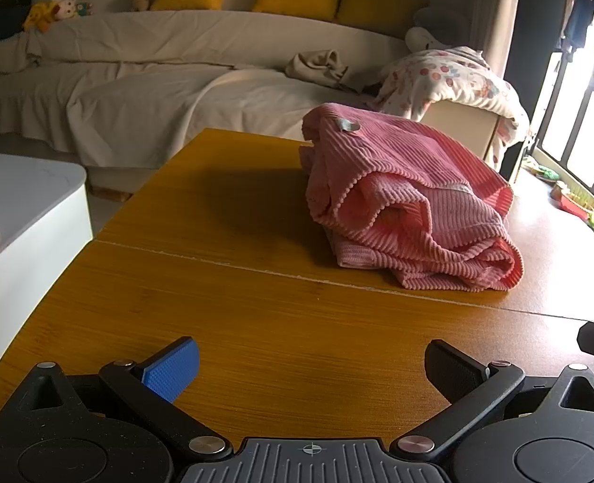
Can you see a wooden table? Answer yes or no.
Yes
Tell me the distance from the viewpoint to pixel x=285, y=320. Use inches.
7.4 inches
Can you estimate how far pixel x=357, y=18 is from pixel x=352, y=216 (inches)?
60.0 inches
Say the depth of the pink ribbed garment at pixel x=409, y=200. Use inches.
7.7 inches
